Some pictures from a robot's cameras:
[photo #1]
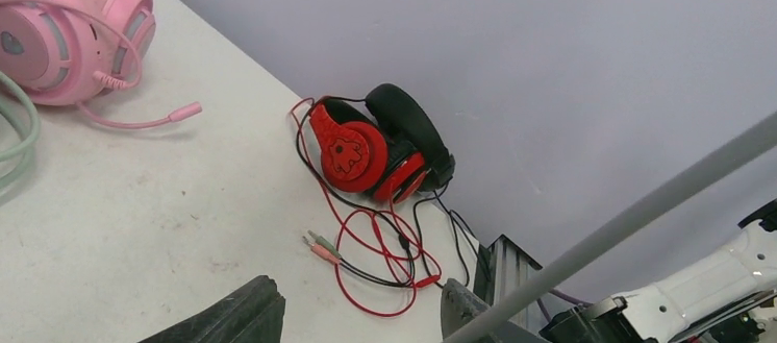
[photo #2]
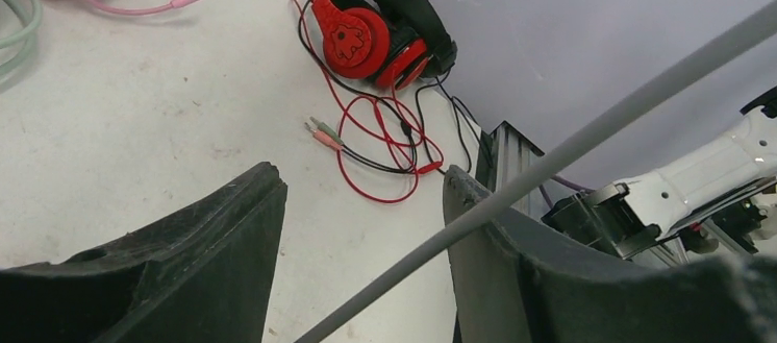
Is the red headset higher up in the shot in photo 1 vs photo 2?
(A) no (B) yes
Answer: A
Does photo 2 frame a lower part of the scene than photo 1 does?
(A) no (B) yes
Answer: B
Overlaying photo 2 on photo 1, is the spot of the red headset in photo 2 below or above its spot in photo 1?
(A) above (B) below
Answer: A
